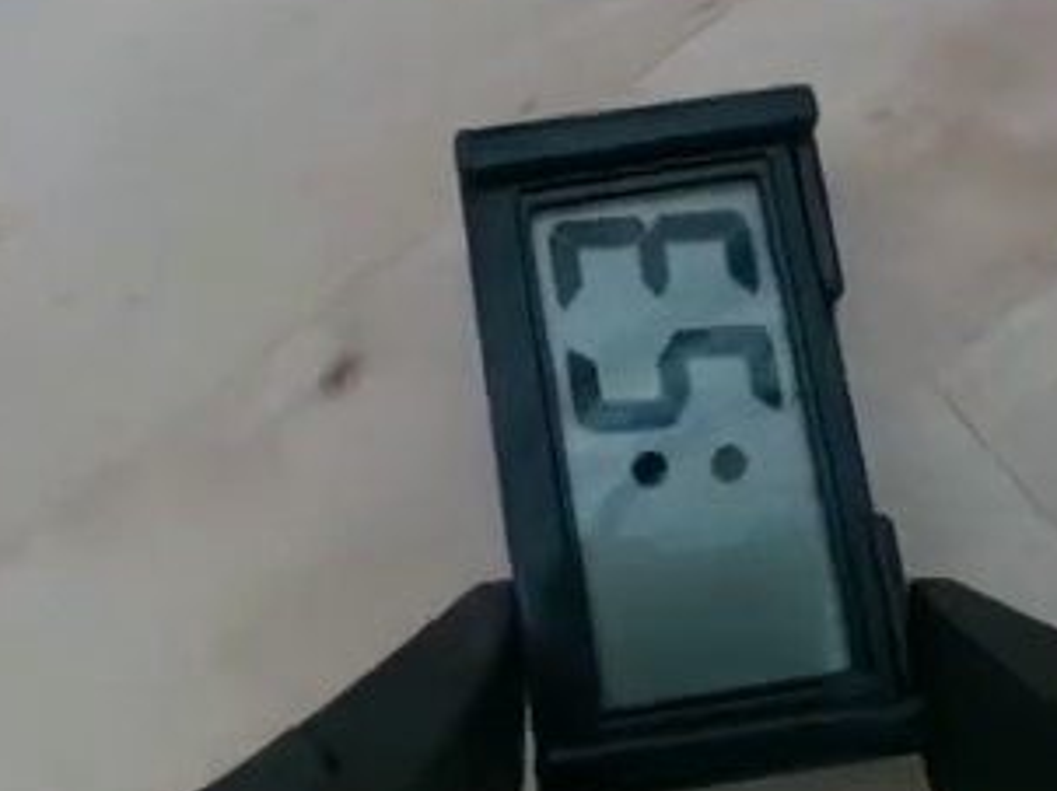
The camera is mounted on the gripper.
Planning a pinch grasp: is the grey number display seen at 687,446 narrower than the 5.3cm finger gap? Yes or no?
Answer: Yes
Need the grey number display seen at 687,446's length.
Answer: About 2.4in
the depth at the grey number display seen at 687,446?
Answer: About 4.0in
